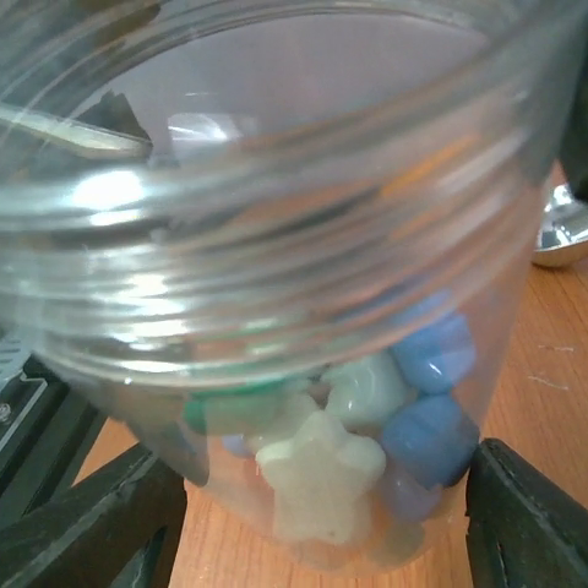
After a 200 mm push forward along its pointing axis, is the end effector still shy of the small metal spoon at pixel 576,232?
yes

How far is the small metal spoon at pixel 576,232 laterally from where the fingertips are in millimetres?
right 168

